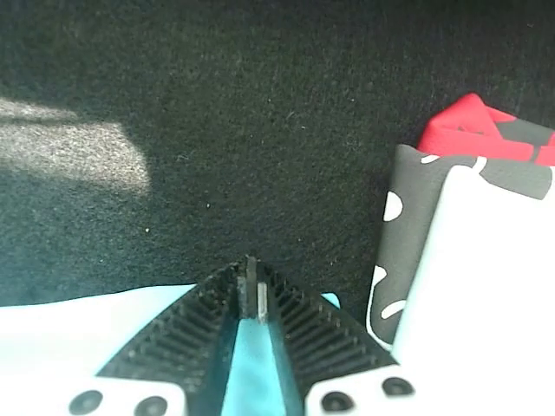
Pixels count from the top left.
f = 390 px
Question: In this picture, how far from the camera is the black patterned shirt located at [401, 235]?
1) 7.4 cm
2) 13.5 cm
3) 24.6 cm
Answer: 2

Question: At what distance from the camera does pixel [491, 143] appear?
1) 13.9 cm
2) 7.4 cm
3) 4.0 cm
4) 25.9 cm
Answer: 1

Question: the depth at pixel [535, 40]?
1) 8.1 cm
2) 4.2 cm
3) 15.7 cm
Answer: 3

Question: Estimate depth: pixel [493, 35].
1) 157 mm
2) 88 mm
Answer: 1

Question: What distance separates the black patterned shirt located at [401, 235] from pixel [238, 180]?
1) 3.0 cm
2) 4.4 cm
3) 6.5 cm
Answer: 3

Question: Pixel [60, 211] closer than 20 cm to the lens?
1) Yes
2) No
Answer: 1

